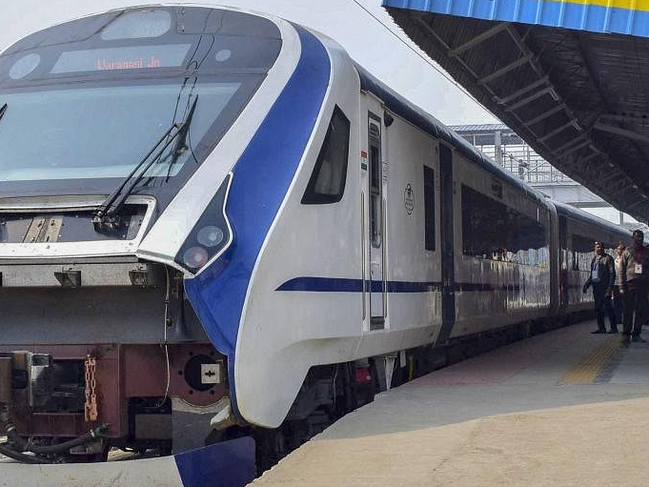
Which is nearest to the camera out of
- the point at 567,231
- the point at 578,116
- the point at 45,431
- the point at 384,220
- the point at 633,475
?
the point at 633,475

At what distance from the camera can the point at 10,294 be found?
6427 millimetres

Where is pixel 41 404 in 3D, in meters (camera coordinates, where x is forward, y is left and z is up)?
(6.11, 1.52, -0.86)

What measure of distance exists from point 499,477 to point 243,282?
5.56 feet

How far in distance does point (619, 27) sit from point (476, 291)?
3.23 metres

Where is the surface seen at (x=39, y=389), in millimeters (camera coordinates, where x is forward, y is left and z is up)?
(6117, 1529, -782)

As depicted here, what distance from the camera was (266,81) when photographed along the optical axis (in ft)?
22.6

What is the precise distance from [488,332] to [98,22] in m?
8.83

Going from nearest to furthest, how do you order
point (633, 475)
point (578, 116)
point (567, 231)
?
point (633, 475), point (578, 116), point (567, 231)

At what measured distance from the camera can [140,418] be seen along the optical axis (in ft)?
21.0

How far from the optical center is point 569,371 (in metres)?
10.7

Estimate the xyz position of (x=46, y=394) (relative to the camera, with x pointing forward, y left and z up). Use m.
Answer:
(6.13, 1.50, -0.81)

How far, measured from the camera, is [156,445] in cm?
660

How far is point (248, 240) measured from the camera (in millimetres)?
6201

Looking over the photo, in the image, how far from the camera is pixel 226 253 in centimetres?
605

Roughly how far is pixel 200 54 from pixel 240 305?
1909 millimetres

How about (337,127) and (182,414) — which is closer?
(182,414)

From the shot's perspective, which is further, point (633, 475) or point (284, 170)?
point (284, 170)

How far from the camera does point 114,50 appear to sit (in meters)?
7.33

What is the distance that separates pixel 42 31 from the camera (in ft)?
25.6

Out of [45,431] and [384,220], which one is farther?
[384,220]

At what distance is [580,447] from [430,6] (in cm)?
679

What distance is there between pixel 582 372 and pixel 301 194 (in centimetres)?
492
